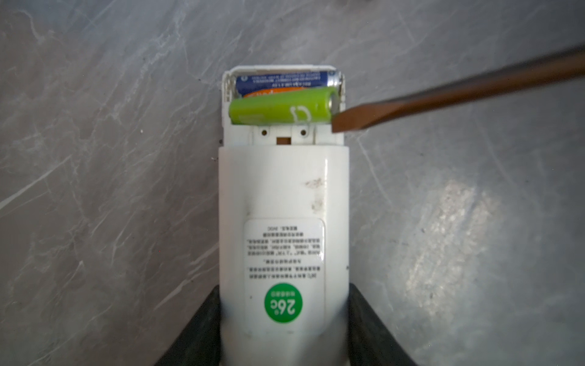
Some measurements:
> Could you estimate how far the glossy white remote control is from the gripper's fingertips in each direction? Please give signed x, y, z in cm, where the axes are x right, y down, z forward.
(0.0, -4.7, -1.4)
